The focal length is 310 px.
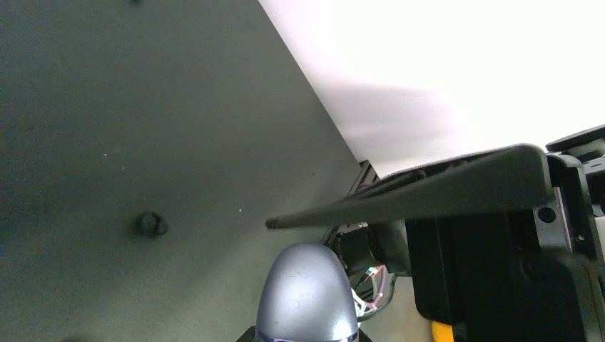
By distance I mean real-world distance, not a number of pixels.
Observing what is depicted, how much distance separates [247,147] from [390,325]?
39.4 centimetres

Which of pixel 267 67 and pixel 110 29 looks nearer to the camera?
pixel 110 29

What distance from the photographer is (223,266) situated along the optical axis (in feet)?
1.065

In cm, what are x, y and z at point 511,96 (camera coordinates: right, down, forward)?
(38.7, -14.4, 57.6)

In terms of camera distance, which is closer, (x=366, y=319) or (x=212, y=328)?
(x=212, y=328)

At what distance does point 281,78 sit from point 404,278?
0.480 m

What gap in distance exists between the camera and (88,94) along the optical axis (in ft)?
0.931

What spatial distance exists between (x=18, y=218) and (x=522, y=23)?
2.327 ft

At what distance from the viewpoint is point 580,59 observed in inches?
20.32

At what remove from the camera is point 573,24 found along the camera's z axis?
0.501 m

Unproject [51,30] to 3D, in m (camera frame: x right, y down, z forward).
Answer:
(-0.231, -0.130, 0.280)

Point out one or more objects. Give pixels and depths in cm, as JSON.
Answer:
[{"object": "black earbud", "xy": [151, 224], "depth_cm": 28.0}]

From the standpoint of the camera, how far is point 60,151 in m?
0.248

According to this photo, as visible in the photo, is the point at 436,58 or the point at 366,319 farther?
the point at 436,58

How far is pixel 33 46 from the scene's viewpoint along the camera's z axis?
0.263 meters

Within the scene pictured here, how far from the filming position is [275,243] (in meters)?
0.397

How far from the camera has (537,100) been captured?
0.563 metres

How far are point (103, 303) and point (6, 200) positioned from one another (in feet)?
0.320
